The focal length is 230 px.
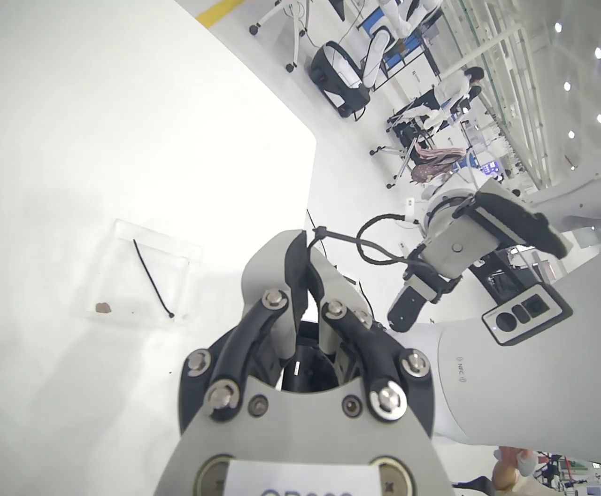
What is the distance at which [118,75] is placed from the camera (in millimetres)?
295

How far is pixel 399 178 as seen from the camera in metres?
3.205

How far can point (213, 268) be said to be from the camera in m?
0.311

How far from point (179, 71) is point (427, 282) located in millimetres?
507

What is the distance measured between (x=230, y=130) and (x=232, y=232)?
21.0 cm

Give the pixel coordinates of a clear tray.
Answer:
[121, 263]

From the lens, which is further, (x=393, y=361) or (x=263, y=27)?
(x=263, y=27)

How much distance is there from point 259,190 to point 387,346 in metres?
0.395

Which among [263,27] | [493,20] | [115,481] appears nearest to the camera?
[115,481]

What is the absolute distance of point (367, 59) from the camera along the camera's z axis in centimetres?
214.8

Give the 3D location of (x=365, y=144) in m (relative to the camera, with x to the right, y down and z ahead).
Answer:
(0.739, -1.302, 2.798)

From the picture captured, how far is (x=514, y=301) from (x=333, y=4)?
2.444m

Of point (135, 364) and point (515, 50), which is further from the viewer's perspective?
point (515, 50)

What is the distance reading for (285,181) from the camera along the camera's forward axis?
19.16 inches

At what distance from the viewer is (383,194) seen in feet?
8.883

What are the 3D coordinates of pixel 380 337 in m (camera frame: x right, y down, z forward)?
(0.026, 0.031, 0.078)

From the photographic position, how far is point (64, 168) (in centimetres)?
22.5

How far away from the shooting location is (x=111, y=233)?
9.46 inches
